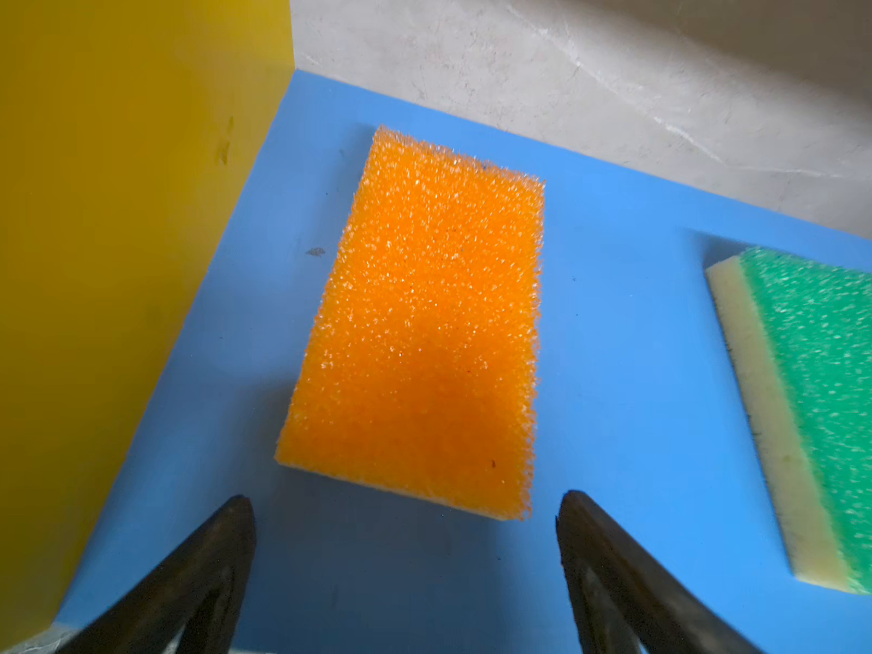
The gripper's remaining advance to be level with the orange sponge near <422, 322> is 4 cm.
From the hand camera's perspective, the orange sponge near <422, 322> is offset from the gripper centerline by 3 cm up.
